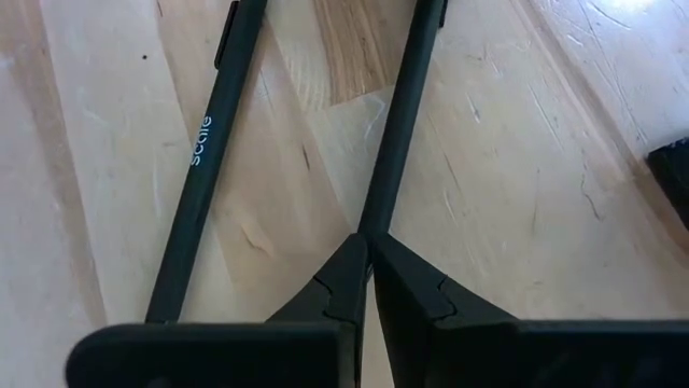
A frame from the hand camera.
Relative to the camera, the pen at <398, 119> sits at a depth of 122 mm.
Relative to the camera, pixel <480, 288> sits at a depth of 115 mm.
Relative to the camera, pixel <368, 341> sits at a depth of 113 mm.
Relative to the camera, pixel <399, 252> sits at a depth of 89 mm.
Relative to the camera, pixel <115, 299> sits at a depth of 118 mm.
